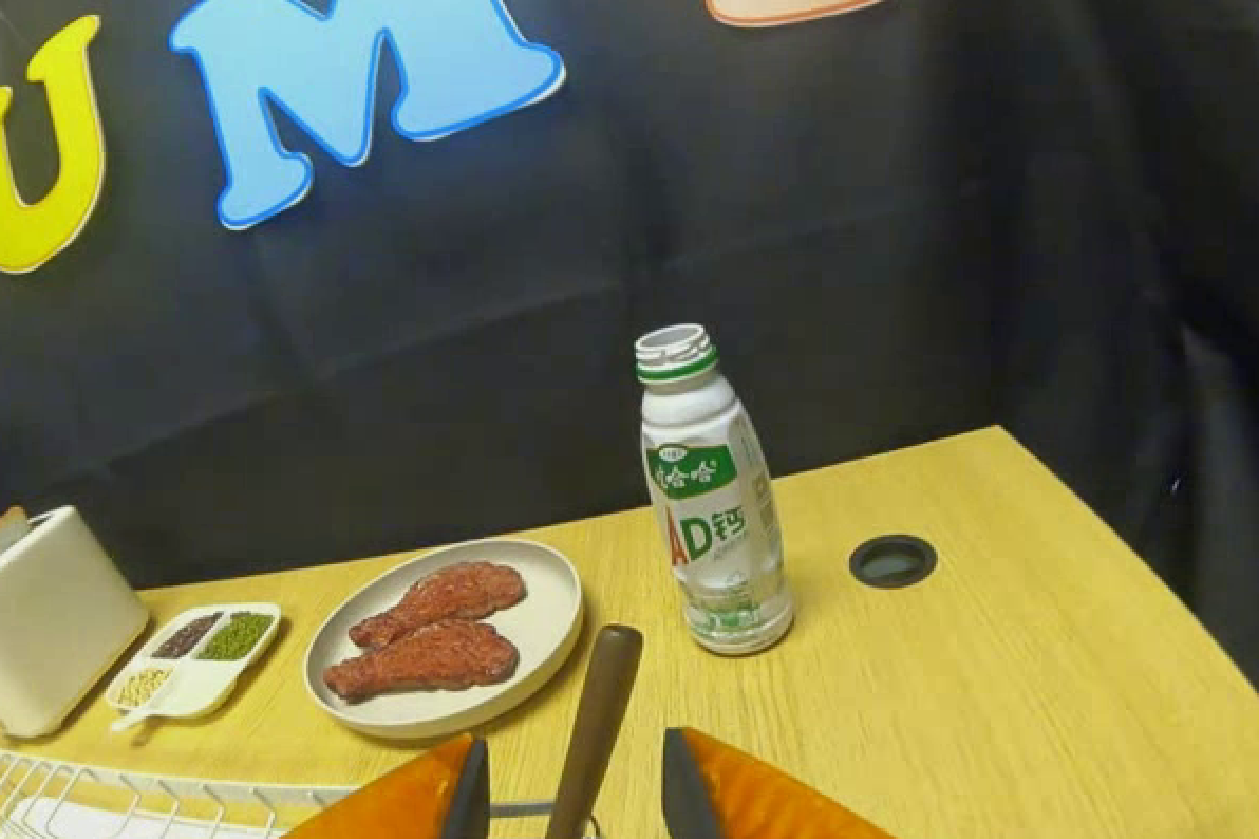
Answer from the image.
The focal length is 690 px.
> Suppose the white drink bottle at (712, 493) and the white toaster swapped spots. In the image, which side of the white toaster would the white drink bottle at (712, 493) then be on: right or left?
left
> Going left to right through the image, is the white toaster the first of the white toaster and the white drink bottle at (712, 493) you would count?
yes
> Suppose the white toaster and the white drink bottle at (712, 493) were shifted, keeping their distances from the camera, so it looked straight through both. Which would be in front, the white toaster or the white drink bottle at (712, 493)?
the white drink bottle
